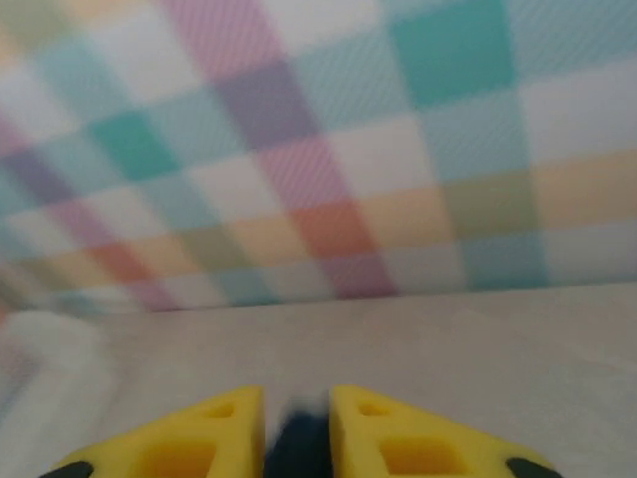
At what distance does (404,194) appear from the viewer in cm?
50.8

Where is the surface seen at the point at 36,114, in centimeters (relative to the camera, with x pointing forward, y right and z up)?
(51.2, -31.5, 13.9)

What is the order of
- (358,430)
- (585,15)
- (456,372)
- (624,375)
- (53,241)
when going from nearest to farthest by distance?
(358,430) → (585,15) → (624,375) → (456,372) → (53,241)

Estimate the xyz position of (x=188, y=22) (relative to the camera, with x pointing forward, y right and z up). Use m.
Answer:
(0.402, -0.112, 0.187)

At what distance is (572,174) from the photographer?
1.490 ft

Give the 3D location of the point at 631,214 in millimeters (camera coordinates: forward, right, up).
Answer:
(477, 300, 24)

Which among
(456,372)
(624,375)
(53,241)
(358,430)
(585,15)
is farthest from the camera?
(53,241)

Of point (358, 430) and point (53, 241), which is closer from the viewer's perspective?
point (358, 430)

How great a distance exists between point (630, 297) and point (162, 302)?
630 mm

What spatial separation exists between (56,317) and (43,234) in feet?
0.42

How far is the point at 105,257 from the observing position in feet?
2.30

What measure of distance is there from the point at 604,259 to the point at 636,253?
2.9cm

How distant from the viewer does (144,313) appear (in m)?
0.80

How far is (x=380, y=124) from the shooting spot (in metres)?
0.45

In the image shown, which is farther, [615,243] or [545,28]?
[615,243]

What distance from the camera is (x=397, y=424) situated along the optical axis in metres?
0.07

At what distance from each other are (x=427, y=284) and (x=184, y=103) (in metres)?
0.36

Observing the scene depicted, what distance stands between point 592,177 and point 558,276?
145 millimetres

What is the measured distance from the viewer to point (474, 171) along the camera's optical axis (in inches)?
18.51

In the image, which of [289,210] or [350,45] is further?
[289,210]

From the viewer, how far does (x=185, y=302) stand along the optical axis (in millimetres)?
755

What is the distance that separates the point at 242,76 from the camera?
17.10 inches

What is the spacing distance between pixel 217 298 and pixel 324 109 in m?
0.39
